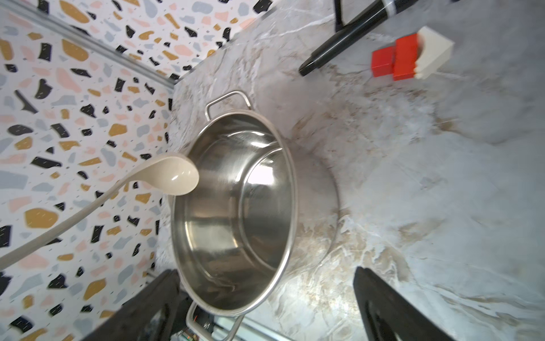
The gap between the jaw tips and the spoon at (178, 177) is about 22.7 cm.
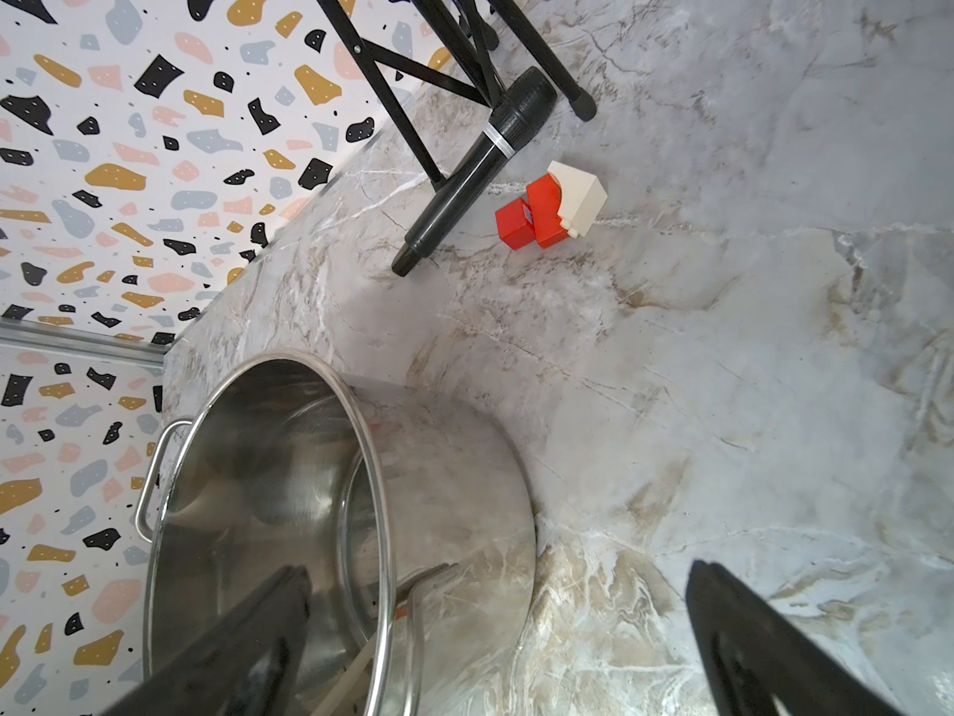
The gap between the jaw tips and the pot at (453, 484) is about 15.8 cm.
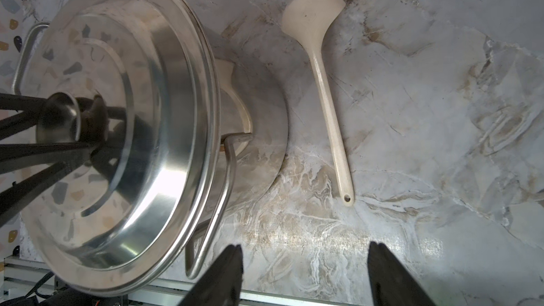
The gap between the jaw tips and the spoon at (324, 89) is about 23.3 cm.
